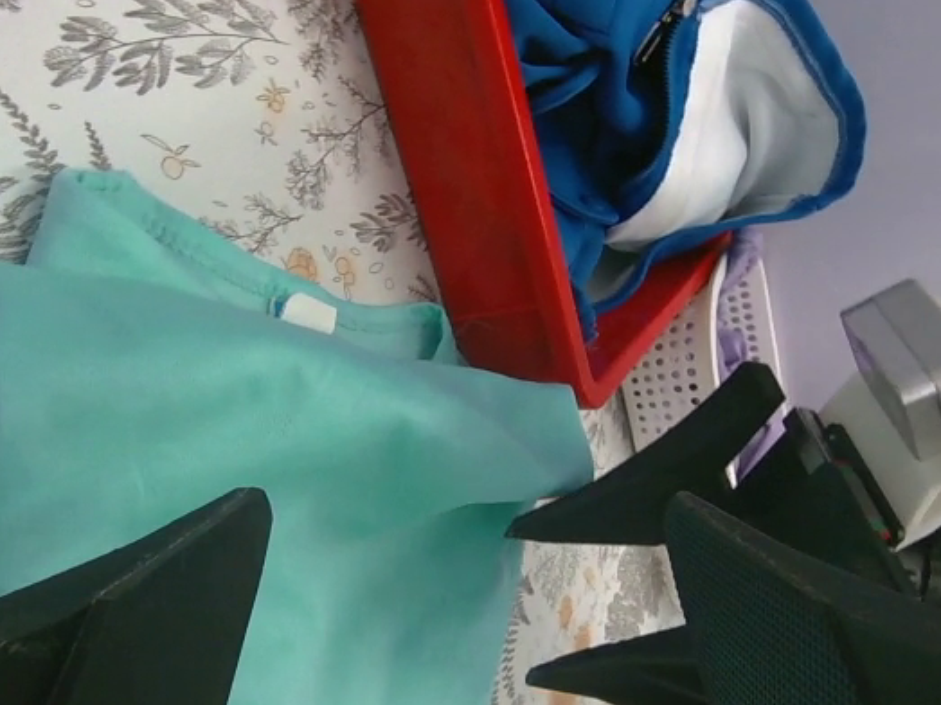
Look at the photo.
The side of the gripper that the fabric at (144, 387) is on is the left.
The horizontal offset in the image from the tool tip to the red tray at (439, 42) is 1.3 cm to the left.
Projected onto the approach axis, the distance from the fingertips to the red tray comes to 24.3 cm.
